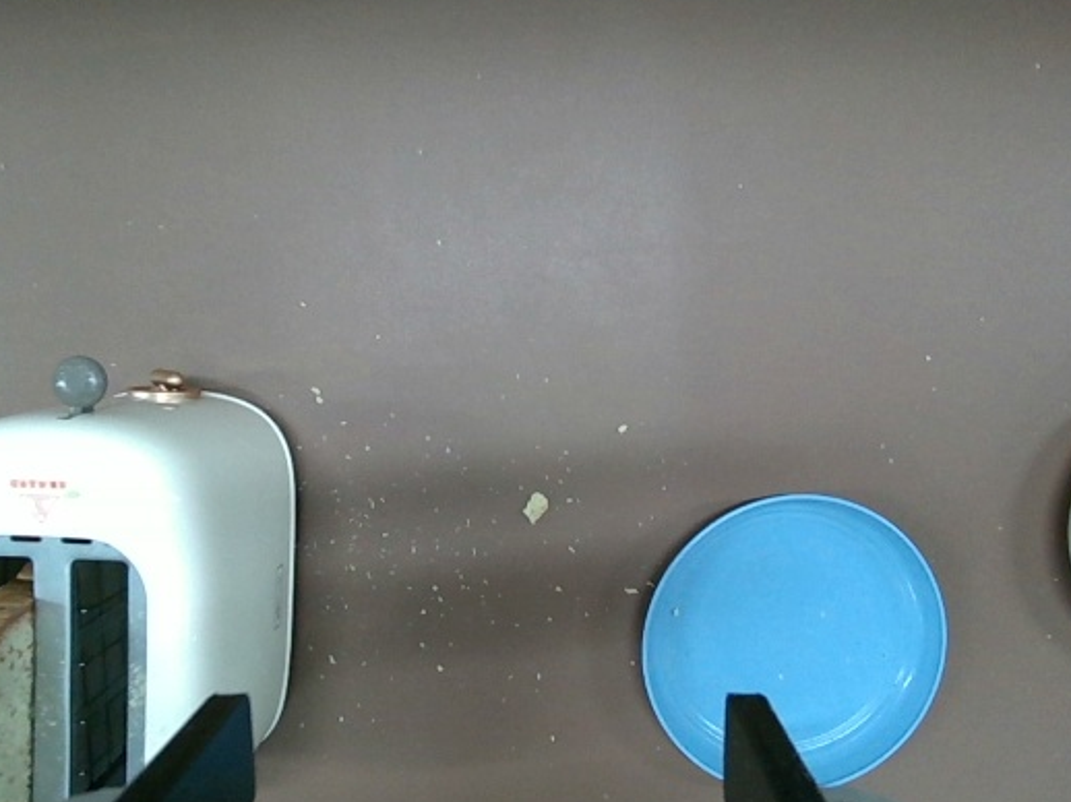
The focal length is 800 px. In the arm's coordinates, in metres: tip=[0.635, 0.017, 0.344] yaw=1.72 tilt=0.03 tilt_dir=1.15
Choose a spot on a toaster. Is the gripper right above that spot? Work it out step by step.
Toaster: at (143, 507)
Where the gripper would land: (511, 447)
Gap right in the picture ~ -0.158 m
Gap up in the picture ~ 0.003 m
Picture right, in the arm's axes = (cos(yaw), sin(yaw)) = (cos(1.72), sin(1.72)) = (-0.149, 0.989)
Picture up, in the arm's axes = (-sin(yaw), cos(yaw)) = (-0.989, -0.149)
Move = gap right * picture right + gap up * picture up = -0.158 * (-0.149, 0.989) + 0.003 * (-0.989, -0.149) = (0.021, -0.157) m
Goal = tip + move = (0.635, 0.017) + (0.021, -0.157) = (0.656, -0.140) m
Length of the move = sqrt(0.021**2 + (-0.157)**2) = 0.158 m
Lined up (within 0.02 m)? 0.158 >= 0.02, so no
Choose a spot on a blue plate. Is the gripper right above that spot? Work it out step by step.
Blue plate: at (799, 600)
Where the gripper would land: (511, 447)
Gap right in the picture ~ 0.187 m
Gap up in the picture ~ -0.105 m
Picture right, in the arm's axes = (cos(yaw), sin(yaw)) = (cos(1.72), sin(1.72)) = (-0.149, 0.989)
Picture up, in the arm's axes = (-sin(yaw), cos(yaw)) = (-0.989, -0.149)
Move = gap right * picture right + gap up * picture up = 0.187 * (-0.149, 0.989) + (-0.105) * (-0.989, -0.149) = (0.076, 0.201) m
Goal = tip + move = (0.635, 0.017) + (0.076, 0.201) = (0.711, 0.218) m
Length of the move = sqrt(0.076**2 + 0.201**2) = 0.215 m
Lined up (within 0.02 m)? 0.215 >= 0.02, so no
